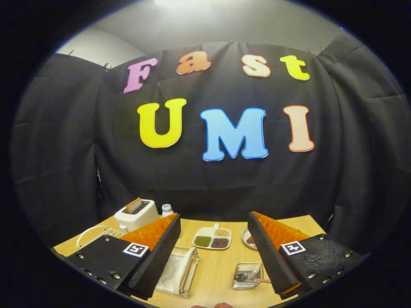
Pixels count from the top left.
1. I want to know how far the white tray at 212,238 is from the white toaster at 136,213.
33.7 cm
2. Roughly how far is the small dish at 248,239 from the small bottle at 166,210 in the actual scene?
36.7 cm
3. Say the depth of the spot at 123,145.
79.6 cm
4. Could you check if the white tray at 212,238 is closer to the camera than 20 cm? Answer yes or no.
no
